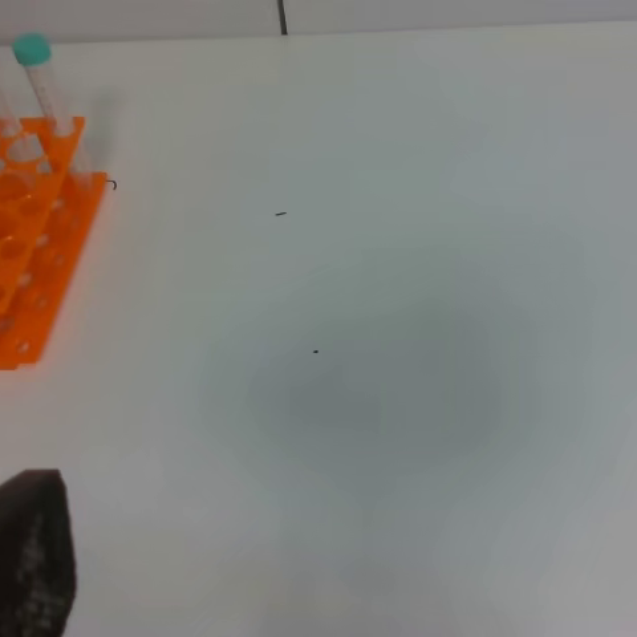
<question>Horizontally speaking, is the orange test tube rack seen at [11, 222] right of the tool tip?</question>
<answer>nope</answer>
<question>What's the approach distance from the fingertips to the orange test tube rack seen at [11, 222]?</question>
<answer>The approach-axis offset between the TCP and the orange test tube rack seen at [11, 222] is 376 mm.</answer>
